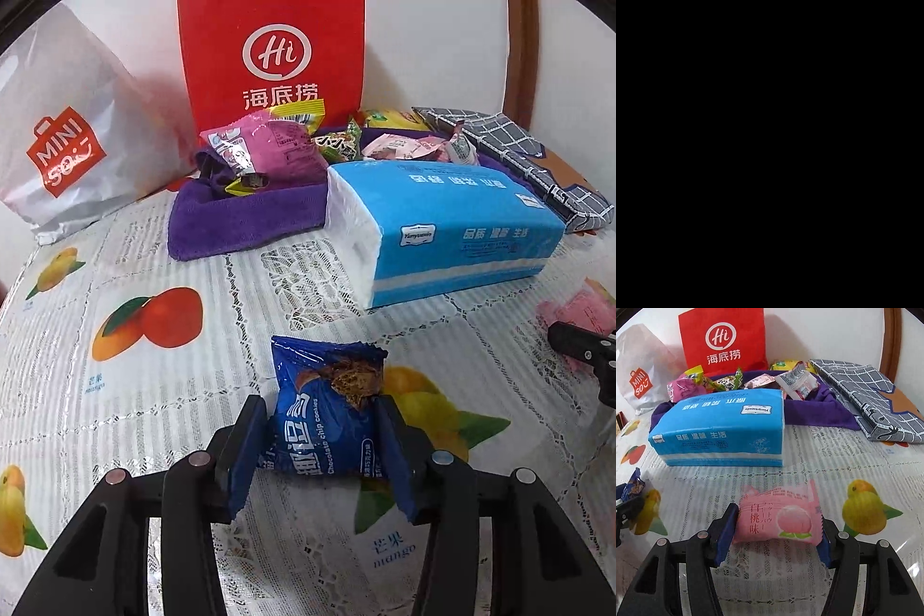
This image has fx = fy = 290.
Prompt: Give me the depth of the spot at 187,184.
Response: 20.7 cm.

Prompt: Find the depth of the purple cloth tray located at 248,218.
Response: 19.4 cm.

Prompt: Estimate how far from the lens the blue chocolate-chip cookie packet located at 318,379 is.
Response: 10.8 cm.

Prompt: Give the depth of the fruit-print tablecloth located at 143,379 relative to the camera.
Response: 13.6 cm.

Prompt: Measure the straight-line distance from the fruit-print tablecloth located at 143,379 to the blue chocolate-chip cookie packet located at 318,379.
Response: 9.8 cm.

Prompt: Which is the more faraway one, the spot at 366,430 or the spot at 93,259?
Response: The spot at 93,259.

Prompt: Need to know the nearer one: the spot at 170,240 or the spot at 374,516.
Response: The spot at 374,516.

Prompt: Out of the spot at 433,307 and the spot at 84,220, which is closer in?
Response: The spot at 433,307.

